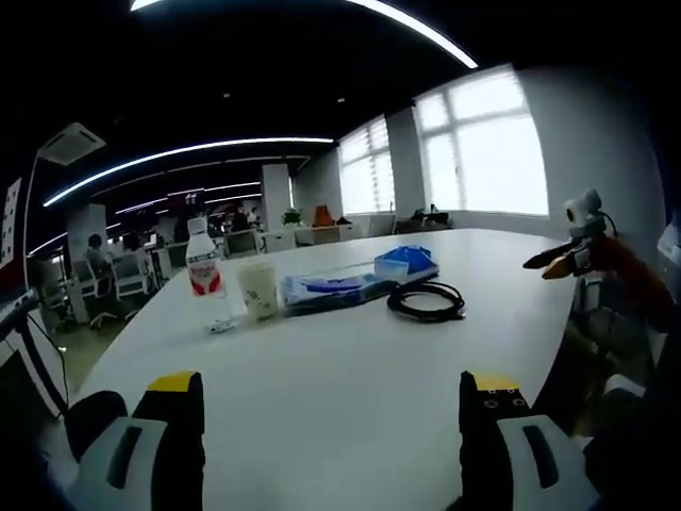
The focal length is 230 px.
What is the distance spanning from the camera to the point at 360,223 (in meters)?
4.026

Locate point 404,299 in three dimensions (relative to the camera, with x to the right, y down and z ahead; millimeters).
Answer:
(118, 51, 383)

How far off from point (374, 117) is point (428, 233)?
3317 mm

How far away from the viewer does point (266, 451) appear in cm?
11.7

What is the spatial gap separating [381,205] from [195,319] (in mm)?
3944

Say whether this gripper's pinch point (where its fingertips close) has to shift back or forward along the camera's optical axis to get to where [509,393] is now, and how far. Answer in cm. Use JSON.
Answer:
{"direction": "back", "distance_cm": 6.0}

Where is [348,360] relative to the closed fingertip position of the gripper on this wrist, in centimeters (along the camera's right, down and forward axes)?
(1.5, 4.7, 10.8)

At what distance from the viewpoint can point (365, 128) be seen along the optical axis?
379.9cm

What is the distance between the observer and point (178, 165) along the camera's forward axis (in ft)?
12.138

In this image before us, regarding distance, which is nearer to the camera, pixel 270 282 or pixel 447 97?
pixel 270 282

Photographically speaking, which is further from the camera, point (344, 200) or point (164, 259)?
point (344, 200)

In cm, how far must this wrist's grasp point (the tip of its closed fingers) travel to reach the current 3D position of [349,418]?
7.3

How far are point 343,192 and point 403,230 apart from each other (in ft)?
8.044

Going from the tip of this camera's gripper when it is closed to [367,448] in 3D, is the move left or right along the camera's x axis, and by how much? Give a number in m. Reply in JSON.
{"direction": "right", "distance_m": 0.023}

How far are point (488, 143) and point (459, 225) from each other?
1150mm

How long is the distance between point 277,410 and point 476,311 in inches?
12.08

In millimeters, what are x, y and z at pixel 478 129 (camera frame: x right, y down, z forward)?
(1679, -1680, 1897)

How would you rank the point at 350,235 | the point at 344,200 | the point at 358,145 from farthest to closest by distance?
the point at 344,200 > the point at 358,145 > the point at 350,235

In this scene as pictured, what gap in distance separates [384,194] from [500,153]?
2.262 meters

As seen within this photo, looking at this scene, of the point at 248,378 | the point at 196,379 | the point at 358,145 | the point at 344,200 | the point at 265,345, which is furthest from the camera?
the point at 344,200

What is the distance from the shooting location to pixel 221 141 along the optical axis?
339.6 centimetres

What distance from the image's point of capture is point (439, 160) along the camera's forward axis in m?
2.593

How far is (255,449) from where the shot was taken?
118 mm

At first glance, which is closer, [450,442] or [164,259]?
[450,442]

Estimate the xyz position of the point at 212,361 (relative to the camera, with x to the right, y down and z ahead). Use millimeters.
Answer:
(-155, 112, 232)

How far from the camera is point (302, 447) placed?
123 millimetres

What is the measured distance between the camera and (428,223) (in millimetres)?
2528
